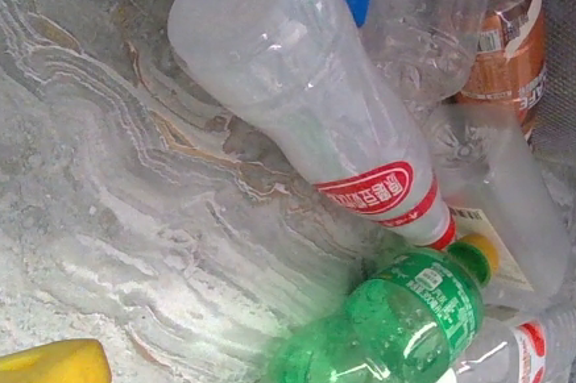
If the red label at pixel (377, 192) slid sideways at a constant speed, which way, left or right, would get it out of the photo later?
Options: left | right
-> left
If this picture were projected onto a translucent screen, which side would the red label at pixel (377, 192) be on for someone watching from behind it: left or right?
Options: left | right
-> left
